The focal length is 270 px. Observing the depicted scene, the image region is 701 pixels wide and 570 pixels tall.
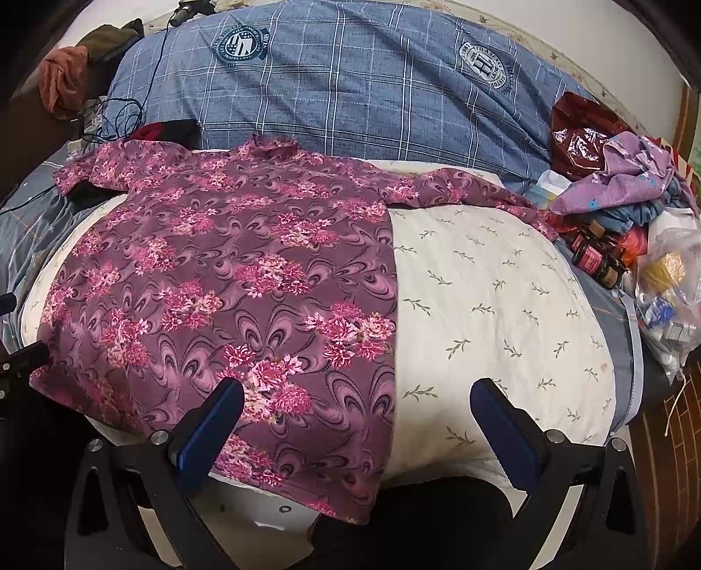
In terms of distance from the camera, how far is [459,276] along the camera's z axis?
27.3 centimetres

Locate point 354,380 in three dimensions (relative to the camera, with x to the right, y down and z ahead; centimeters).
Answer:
(0.1, 6.2, 19.9)

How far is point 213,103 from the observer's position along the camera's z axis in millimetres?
427

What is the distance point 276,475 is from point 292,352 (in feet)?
0.34

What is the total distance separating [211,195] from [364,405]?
33.4 cm

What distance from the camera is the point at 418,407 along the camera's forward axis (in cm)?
19.5

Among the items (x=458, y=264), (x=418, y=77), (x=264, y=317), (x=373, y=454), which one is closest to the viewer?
(x=373, y=454)

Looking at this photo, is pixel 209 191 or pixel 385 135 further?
pixel 385 135

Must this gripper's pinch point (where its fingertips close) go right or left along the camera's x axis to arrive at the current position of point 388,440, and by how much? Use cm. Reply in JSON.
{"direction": "right", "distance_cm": 2.6}

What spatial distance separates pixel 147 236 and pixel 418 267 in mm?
325

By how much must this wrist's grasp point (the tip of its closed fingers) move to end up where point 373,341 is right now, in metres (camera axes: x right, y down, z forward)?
(0.016, -0.002, 0.088)

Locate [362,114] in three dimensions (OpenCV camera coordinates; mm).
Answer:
(19, -383, 469)

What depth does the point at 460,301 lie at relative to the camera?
9.95 inches

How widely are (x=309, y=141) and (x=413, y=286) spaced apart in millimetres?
427

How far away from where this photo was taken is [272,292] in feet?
0.76

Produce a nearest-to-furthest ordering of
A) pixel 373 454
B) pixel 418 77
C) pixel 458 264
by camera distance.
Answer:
pixel 373 454, pixel 458 264, pixel 418 77

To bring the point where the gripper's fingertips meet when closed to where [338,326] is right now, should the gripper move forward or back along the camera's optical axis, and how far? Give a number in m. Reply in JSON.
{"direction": "forward", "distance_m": 0.091}

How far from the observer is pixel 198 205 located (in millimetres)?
307

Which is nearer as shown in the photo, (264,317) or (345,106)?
(264,317)

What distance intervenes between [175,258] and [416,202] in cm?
31.3

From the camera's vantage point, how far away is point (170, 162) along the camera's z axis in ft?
1.34

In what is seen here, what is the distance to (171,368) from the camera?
7.23 inches

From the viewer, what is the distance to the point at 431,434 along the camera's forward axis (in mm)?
188

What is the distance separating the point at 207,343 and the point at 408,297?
18.4 cm

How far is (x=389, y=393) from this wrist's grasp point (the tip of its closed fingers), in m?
0.08

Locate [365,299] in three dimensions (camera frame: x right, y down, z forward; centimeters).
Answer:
(1.0, 0.1, 23.8)

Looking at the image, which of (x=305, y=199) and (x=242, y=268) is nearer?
(x=242, y=268)
